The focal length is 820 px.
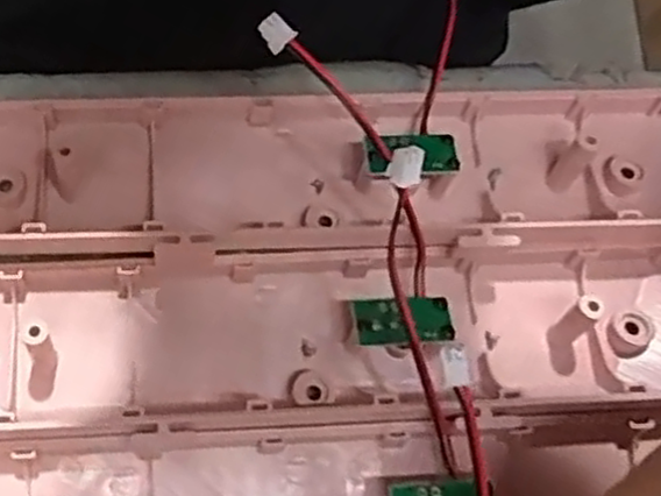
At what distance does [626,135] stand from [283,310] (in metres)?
0.136

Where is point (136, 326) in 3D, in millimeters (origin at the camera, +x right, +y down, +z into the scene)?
(-64, 25, 262)

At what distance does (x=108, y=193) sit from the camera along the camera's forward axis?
268 mm

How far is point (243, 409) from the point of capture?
245mm

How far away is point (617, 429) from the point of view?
277 mm

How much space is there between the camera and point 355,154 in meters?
0.286

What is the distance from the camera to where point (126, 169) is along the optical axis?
270 millimetres

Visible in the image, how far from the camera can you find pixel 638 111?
31.1cm

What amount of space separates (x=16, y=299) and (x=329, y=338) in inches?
4.03

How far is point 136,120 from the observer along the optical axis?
0.271 m

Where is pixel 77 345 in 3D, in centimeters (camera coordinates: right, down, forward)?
(-8.2, 3.1, 25.7)

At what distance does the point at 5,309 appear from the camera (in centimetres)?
25.3

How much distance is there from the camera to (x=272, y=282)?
269 millimetres

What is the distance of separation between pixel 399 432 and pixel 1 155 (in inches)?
6.09

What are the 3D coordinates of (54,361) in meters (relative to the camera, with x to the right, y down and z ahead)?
(-0.088, 0.036, 0.254)
